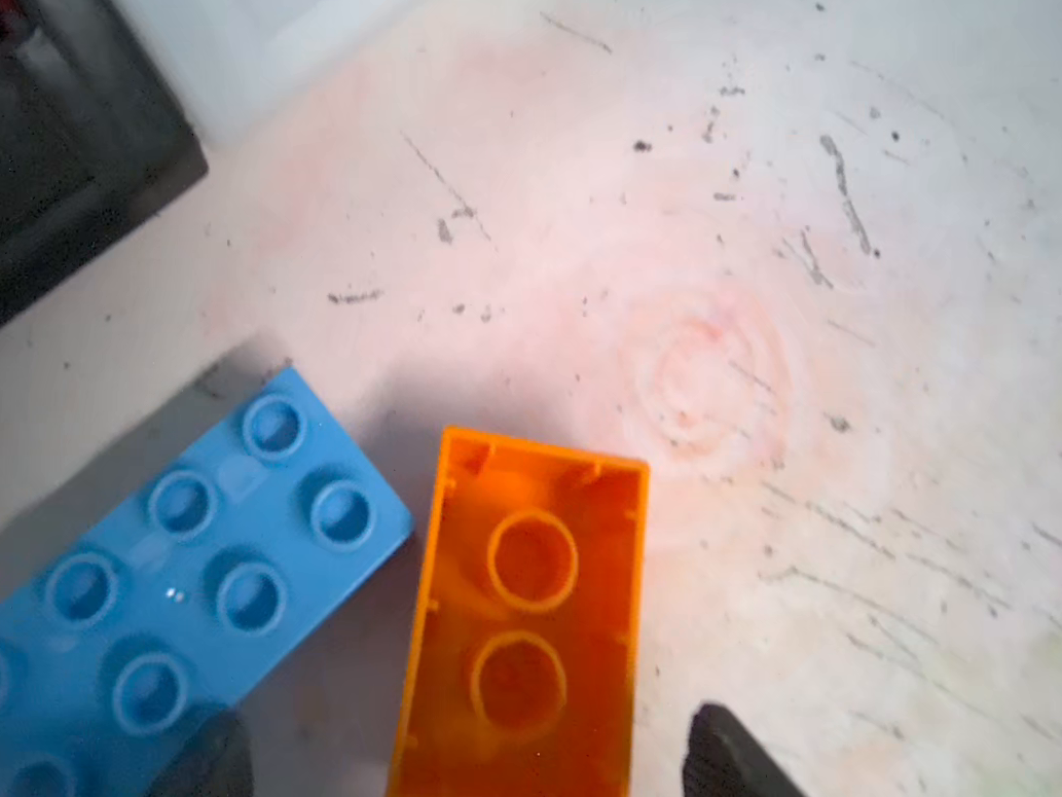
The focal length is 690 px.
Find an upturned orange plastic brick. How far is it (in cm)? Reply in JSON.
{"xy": [524, 626], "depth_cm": 9.8}
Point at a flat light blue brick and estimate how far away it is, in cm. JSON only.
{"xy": [165, 617], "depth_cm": 9.5}
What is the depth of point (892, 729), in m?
0.12
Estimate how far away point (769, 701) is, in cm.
11.5
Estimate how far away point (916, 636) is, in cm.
12.1
